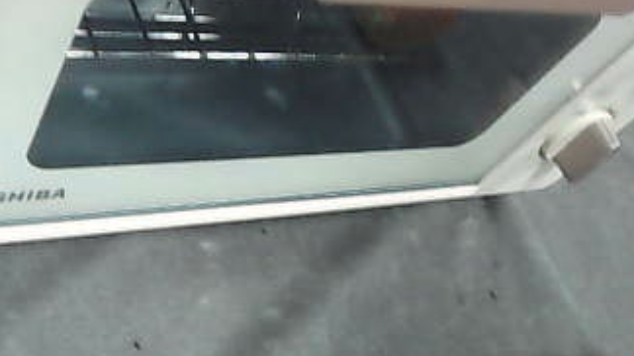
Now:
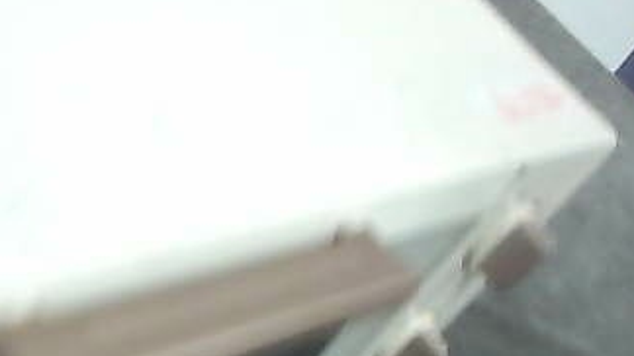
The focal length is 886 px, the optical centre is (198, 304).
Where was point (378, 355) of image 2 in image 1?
[548, 141]
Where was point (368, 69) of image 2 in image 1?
out of view
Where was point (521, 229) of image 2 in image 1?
out of view
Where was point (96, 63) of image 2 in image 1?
out of view
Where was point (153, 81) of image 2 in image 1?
out of view
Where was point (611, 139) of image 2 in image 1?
out of view
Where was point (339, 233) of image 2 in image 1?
out of view
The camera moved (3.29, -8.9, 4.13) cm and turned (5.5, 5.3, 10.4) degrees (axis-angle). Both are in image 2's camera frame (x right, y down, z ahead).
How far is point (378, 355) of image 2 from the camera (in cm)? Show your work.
Same point in image 1: (548, 141)
Lens distortion: small
Without the rotation = (548, 141) rotated by (-5.5, -5.3, -10.4) degrees = (426, 180)
Shift in y = 180 - 355 = -175 px
Pixels from centre = 180 - 304 = -124 px
Depth = (focal length × move down - pixels from centre × move ahead) / shift = (886 × (-8.9) - (-124) × 4.13) / (-175) = (-7885.4 - (-512.12)) / (-175) = -7373.28 / (-175) = 42.1 cm
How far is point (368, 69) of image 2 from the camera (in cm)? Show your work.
Same point in image 1: out of view, so can't triangulate
Estimated depth ≈ 31.6 cm
